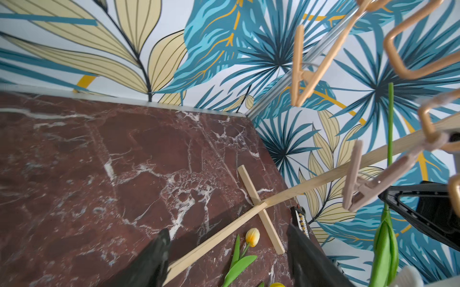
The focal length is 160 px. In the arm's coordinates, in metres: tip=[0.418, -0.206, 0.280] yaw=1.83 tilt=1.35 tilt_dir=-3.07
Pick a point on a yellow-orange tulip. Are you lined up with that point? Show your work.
Yellow-orange tulip: pixel (253, 237)
Where the gripper would land if lowered straight down: (112, 286)
Offset right in the image ~ 0.274 m
Offset up in the image ~ 0.110 m
Image right, in the arm's axes = (cos(yaw), sin(yaw)) = (cos(1.83), sin(1.83)) = (-0.256, 0.967)
Image up, in the arm's axes = (-sin(yaw), cos(yaw)) = (-0.967, -0.256)
Move = offset right * image right + offset up * image up = 0.274 * (-0.256, 0.967) + 0.110 * (-0.967, -0.256) = (-0.177, 0.237) m
New position = tip + move = (0.418, -0.206) + (-0.177, 0.237) = (0.241, 0.031) m
Distance to move = sqrt((-0.177)**2 + 0.237**2) = 0.296 m
Lined up (within 0.02 m)? 0.296 >= 0.02, so no
